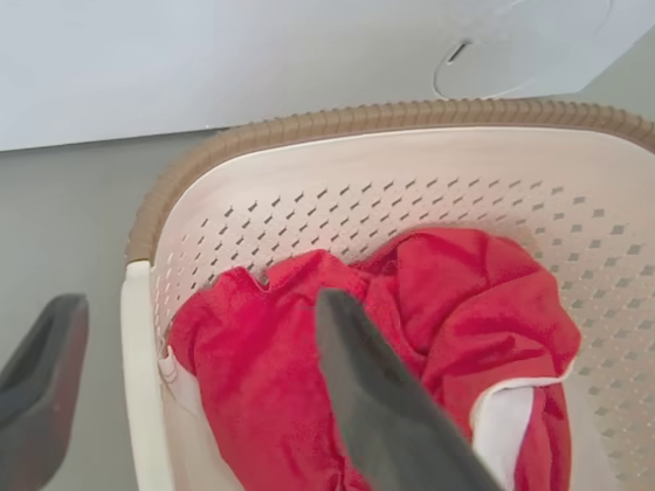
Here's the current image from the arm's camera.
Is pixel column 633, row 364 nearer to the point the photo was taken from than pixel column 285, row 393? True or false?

False.

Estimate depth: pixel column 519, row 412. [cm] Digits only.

28.6

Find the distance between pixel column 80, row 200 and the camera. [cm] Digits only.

35.0

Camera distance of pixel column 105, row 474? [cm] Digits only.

29.5

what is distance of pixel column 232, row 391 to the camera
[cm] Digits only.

30.6

